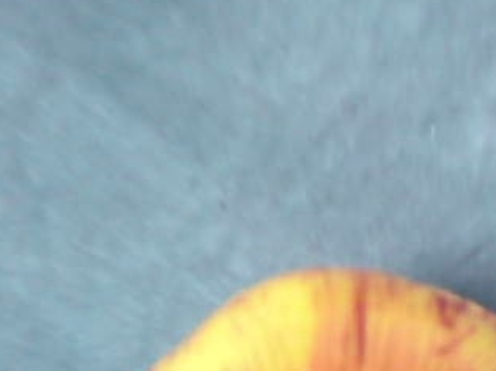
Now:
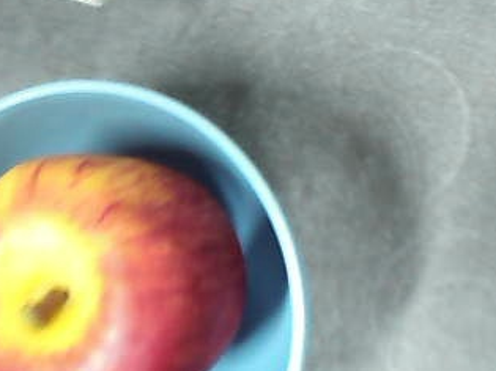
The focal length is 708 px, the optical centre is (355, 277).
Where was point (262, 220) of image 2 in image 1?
out of view
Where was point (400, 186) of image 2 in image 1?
out of view
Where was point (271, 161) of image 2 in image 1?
out of view
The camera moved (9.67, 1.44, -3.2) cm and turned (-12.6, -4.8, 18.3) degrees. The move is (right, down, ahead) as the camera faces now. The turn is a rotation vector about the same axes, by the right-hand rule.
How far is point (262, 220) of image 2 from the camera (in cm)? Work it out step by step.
Same point in image 1: out of view, so can't triangulate
Depth ≈ 21.2 cm
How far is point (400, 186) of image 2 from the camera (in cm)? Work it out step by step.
Same point in image 1: out of view, so can't triangulate
Depth ≈ 22.0 cm
